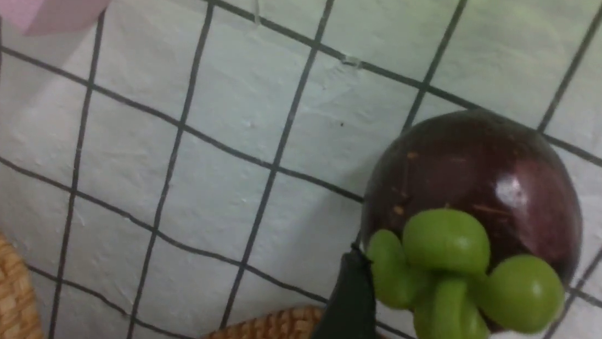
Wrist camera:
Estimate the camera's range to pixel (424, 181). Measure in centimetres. It's roughly 13.9cm from the lens.
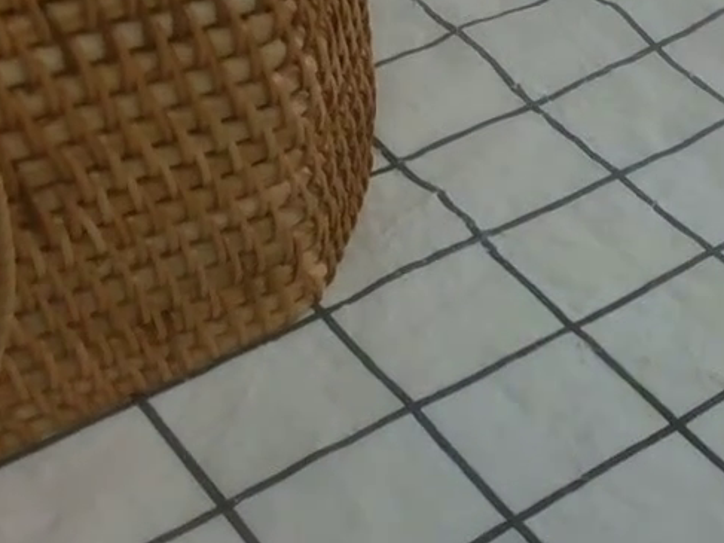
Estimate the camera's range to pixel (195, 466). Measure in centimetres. It's roughly 31.5cm from the lens.
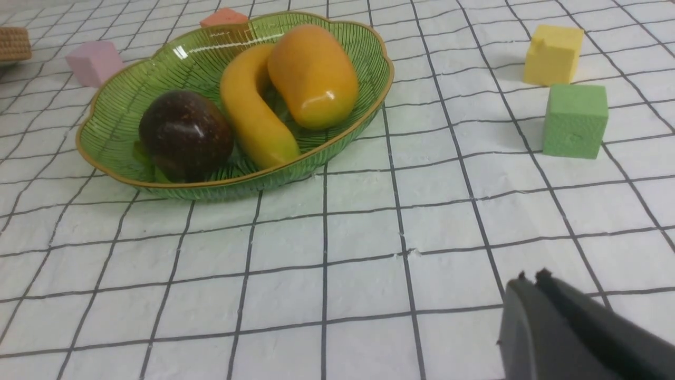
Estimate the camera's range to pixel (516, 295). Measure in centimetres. It's roughly 10.1cm from the lens.
